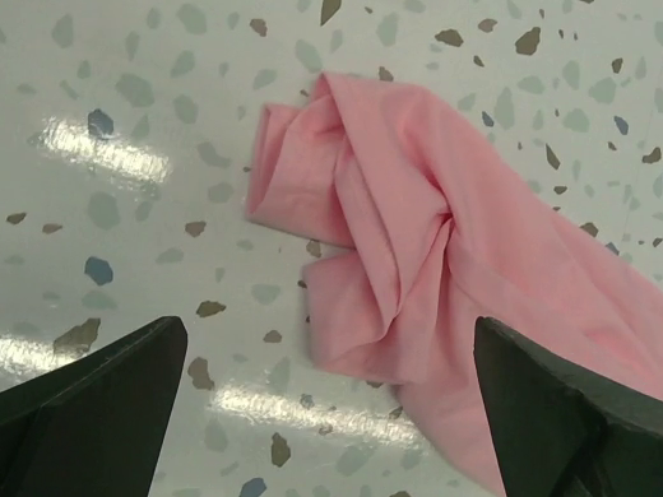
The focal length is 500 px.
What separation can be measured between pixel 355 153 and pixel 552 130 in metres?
0.155

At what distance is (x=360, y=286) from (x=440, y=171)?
77 millimetres

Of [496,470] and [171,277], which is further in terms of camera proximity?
[496,470]

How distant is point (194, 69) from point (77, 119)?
0.065 m

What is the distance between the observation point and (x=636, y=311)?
342mm

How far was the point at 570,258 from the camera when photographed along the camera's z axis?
32.1 cm

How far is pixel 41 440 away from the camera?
8.1 centimetres

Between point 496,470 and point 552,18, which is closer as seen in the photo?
point 496,470

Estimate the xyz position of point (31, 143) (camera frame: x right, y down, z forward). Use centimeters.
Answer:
(-15.1, -5.3, 25.4)

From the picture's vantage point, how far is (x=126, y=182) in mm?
265

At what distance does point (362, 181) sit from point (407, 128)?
0.042 m

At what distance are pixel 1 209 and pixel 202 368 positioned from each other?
127 millimetres

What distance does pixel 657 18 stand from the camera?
34.9 cm

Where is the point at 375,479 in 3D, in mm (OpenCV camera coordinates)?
(26, 139, 296)

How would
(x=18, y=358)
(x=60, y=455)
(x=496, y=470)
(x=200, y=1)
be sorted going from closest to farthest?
(x=60, y=455) → (x=18, y=358) → (x=200, y=1) → (x=496, y=470)

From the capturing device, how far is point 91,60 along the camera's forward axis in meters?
0.261

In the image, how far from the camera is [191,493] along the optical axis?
0.890ft

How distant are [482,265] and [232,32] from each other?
0.627 ft

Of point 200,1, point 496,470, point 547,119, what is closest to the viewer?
point 200,1

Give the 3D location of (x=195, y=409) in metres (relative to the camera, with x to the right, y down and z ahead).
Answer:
(-0.073, 0.087, 0.272)

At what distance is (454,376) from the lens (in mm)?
282

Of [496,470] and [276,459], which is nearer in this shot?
[276,459]

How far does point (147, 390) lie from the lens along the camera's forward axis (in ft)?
0.399
